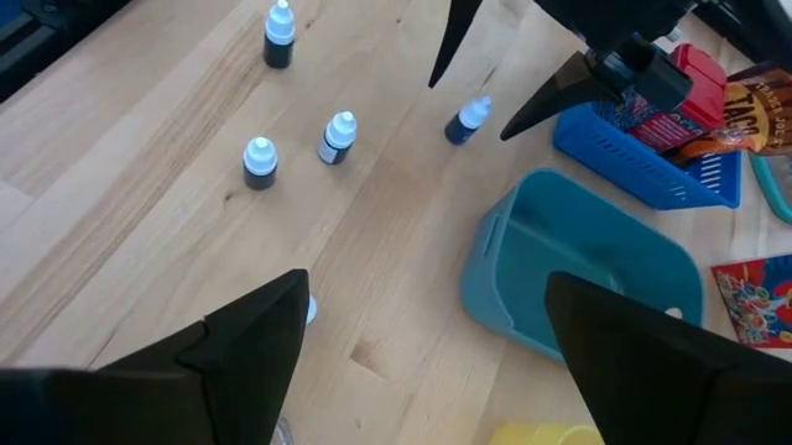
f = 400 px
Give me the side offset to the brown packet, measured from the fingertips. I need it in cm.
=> 27.0 to the right
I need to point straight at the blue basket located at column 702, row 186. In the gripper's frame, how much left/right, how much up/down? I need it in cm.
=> 22.4 to the right / 2.7 down
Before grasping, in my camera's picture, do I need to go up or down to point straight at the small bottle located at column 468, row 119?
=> up
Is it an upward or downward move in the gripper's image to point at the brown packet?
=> up
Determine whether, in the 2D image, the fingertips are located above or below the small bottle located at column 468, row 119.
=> below
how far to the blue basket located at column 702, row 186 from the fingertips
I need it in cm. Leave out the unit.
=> 30.0
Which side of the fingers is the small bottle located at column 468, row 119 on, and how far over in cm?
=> 4.2 to the right
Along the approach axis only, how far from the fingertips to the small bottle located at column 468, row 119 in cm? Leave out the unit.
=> 19.4
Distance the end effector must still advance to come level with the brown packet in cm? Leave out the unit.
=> 22.2
